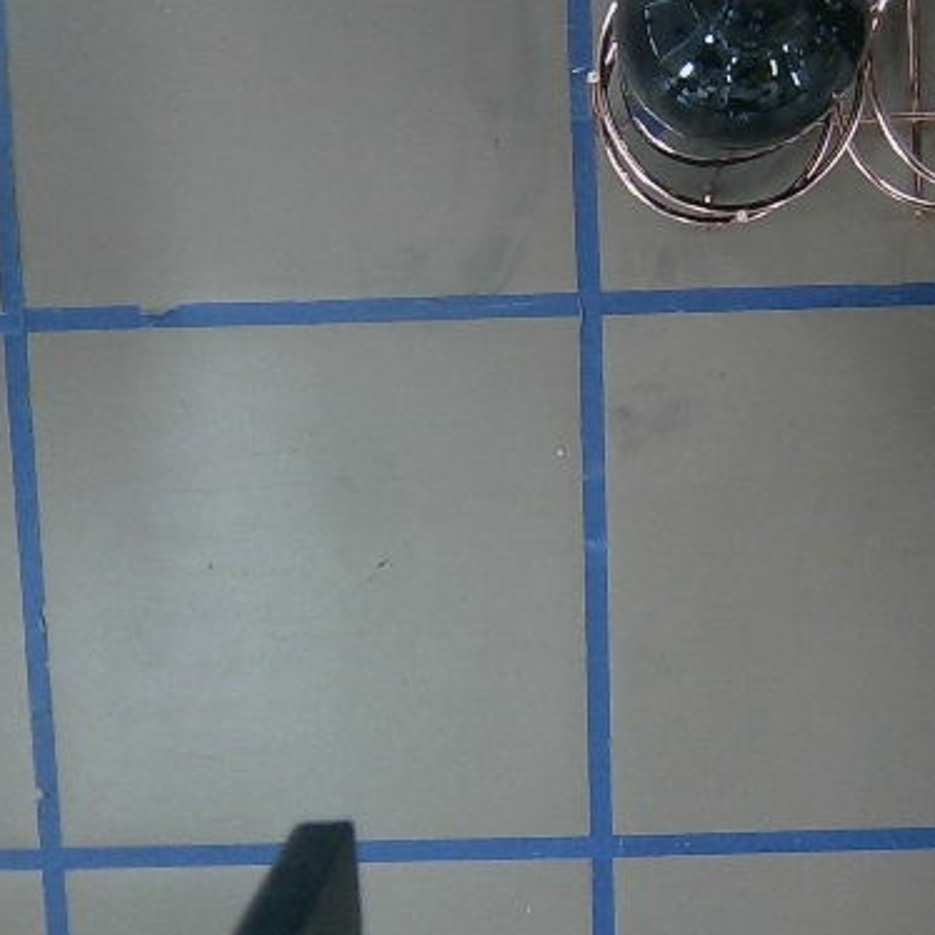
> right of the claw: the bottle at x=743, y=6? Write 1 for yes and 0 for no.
1
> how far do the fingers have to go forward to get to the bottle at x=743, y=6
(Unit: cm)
13.7 cm
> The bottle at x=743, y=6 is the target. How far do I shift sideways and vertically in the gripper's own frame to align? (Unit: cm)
1.8 cm right and 14.6 cm up
